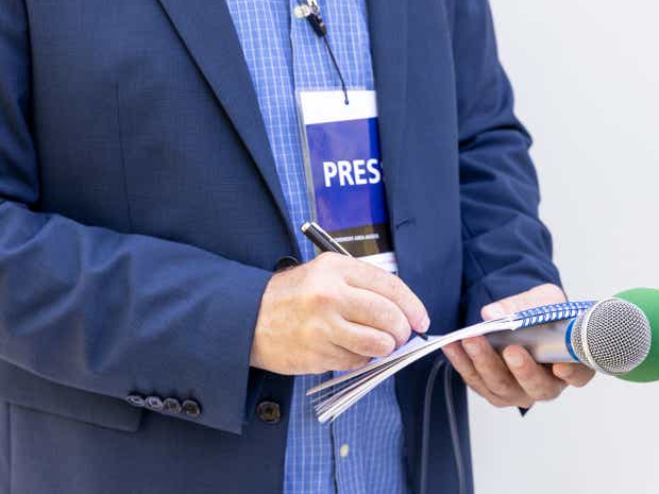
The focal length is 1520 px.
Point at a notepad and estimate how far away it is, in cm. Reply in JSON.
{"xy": [418, 348], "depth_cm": 102.1}
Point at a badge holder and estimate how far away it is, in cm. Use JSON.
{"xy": [345, 171], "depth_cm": 115.8}
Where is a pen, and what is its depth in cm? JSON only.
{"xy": [331, 247], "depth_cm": 104.2}
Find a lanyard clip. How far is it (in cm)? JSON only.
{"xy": [309, 9], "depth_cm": 115.6}
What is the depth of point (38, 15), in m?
1.066
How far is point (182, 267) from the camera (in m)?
1.064
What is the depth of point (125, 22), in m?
1.078
